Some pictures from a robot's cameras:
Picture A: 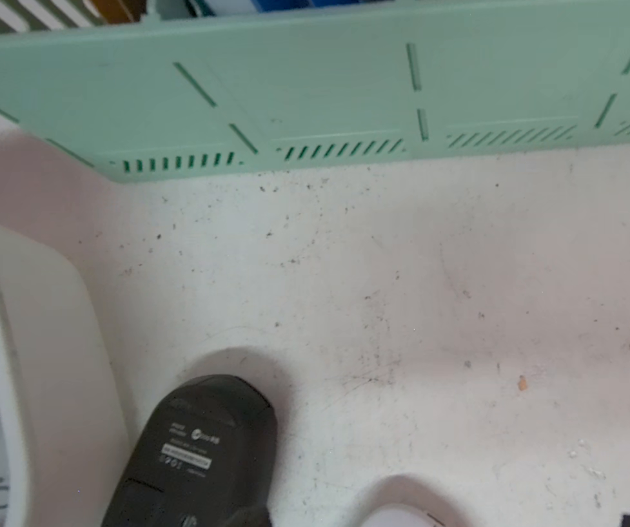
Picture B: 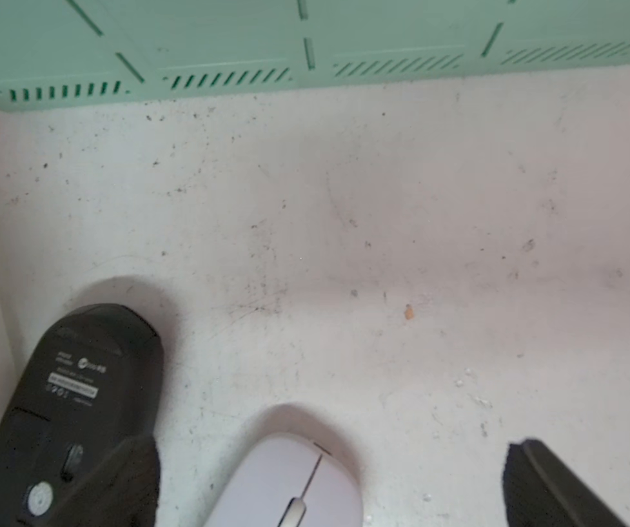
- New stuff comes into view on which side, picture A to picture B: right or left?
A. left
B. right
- B
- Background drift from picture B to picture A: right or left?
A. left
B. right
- B
